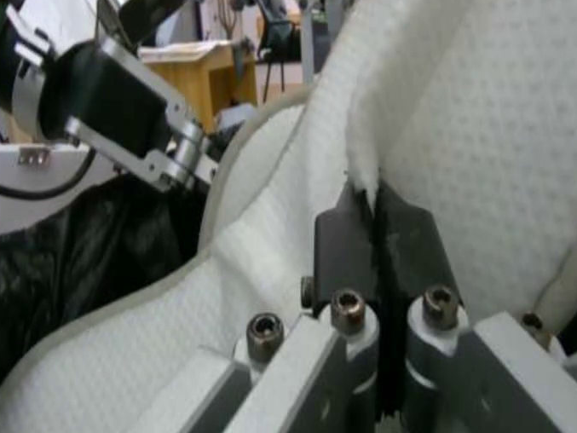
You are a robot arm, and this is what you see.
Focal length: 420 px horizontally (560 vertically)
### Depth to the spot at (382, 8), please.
0.149 meters

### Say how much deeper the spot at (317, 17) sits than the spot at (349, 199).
2.462 meters

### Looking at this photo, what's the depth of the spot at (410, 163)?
0.143 meters

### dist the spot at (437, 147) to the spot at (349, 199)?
0.035 meters

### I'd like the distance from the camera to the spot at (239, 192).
0.222 meters

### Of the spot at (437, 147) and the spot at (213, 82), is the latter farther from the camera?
yes

